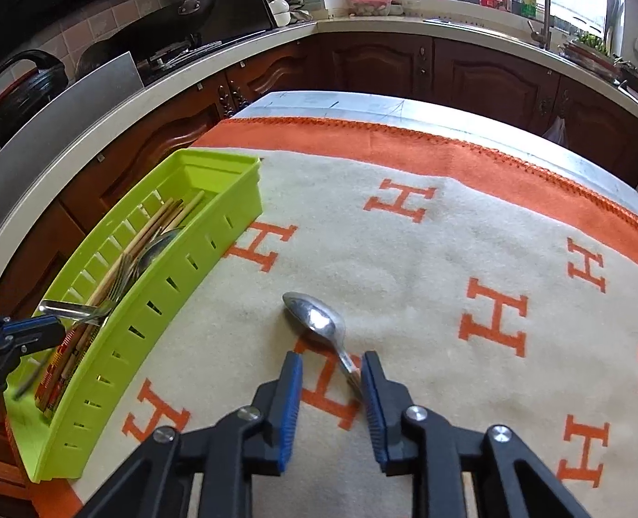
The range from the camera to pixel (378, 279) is 18 cm.
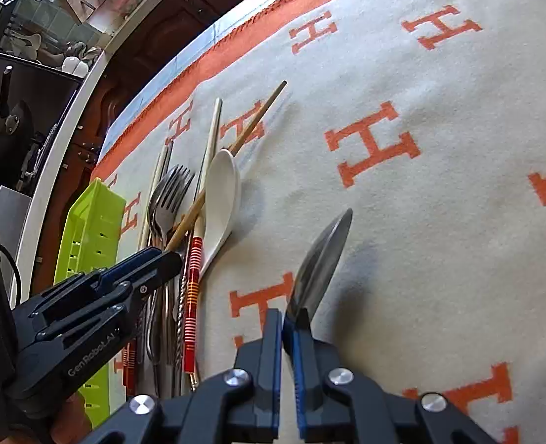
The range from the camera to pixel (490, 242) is 10 cm.
